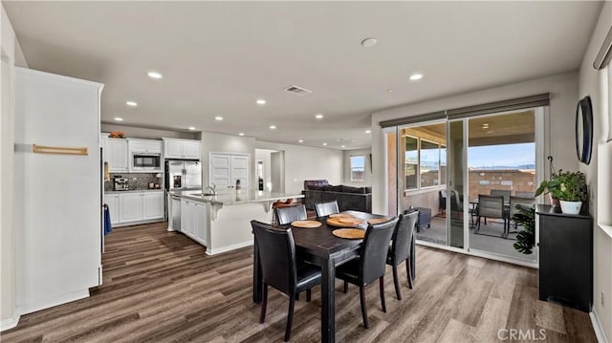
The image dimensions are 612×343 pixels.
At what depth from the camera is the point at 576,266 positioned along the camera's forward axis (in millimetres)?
2449

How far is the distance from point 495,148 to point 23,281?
5.83 metres

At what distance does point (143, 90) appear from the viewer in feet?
12.5

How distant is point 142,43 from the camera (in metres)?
2.44

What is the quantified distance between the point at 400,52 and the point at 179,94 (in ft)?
10.5

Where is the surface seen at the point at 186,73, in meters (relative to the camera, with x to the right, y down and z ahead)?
(-1.44, -1.19, 3.16)

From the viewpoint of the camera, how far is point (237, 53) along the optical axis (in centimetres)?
265

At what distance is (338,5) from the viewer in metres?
1.87

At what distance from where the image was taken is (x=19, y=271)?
92.9 inches

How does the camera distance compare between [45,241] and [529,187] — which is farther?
[529,187]

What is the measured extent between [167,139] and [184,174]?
3.29ft

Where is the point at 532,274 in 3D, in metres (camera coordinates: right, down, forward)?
(2.81, 1.29, 3.24)

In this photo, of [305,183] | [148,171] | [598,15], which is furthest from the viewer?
[305,183]

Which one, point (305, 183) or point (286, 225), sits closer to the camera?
point (286, 225)

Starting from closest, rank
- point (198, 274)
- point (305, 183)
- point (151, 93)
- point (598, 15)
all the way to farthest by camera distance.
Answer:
point (598, 15), point (198, 274), point (151, 93), point (305, 183)

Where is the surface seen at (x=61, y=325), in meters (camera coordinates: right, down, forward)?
(-2.09, 1.32, 2.23)

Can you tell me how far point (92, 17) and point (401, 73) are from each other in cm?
303

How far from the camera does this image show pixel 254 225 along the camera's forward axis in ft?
7.23

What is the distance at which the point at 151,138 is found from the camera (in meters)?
7.03

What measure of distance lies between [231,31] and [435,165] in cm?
469

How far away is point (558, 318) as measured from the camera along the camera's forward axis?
2307 mm

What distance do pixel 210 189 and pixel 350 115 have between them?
3.26 metres

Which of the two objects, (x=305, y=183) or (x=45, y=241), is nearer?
(x=45, y=241)
